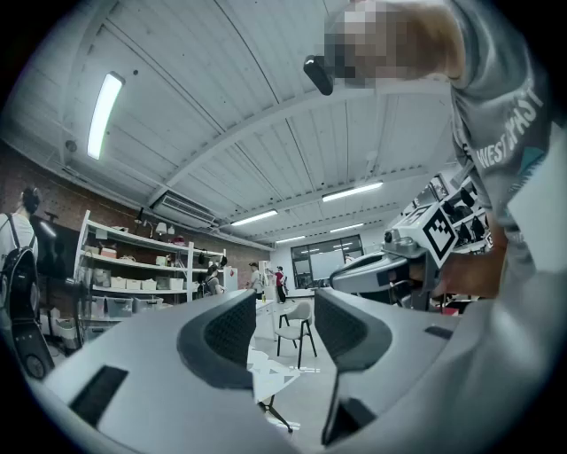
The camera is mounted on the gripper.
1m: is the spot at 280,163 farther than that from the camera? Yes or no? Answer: Yes
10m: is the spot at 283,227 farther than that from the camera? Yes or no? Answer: No
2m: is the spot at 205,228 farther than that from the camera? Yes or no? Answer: Yes
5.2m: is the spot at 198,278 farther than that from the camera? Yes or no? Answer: No
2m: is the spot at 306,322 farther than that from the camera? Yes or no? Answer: No
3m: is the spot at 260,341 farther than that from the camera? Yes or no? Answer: No
